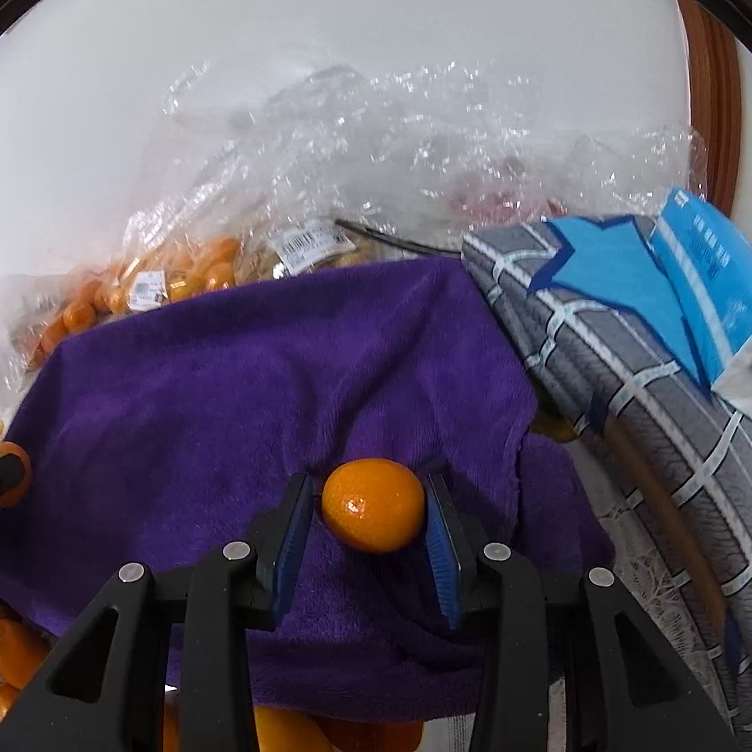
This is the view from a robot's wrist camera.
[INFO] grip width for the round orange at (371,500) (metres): 0.03
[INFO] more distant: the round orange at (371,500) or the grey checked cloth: grey checked cloth
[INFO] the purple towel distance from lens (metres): 0.18
